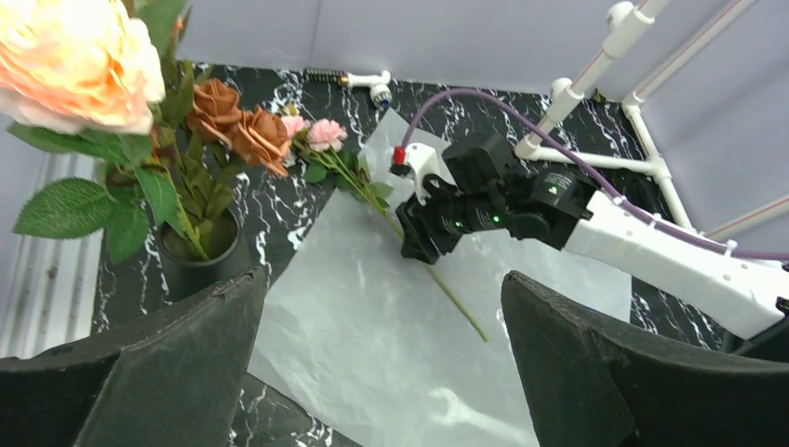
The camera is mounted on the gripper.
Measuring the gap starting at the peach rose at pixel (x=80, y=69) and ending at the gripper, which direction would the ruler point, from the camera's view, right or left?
right
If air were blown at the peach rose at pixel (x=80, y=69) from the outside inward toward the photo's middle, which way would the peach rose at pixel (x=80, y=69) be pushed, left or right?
right
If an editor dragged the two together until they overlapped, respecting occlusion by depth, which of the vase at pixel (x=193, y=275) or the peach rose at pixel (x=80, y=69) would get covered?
the vase
